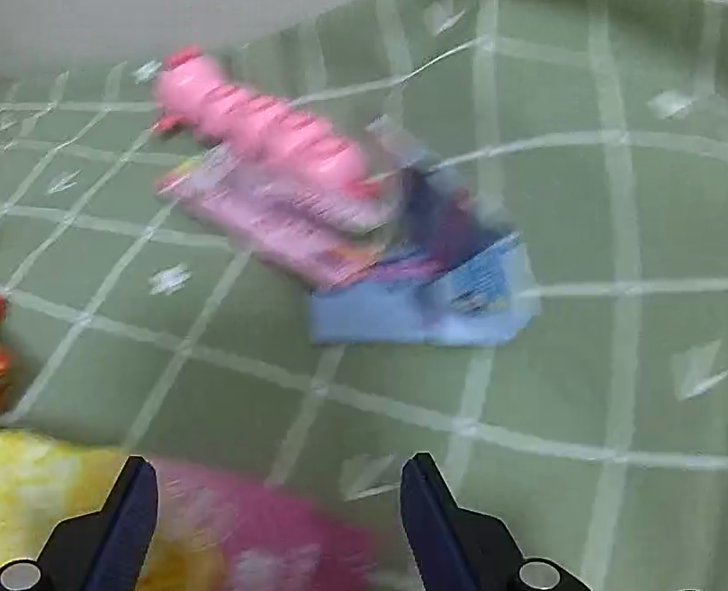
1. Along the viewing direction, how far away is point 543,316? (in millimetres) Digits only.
172
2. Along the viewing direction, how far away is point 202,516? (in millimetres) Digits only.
123
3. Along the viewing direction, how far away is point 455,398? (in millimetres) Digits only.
167
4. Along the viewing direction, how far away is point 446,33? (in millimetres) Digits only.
210
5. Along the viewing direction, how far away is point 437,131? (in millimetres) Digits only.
208
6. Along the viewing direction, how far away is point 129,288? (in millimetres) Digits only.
202
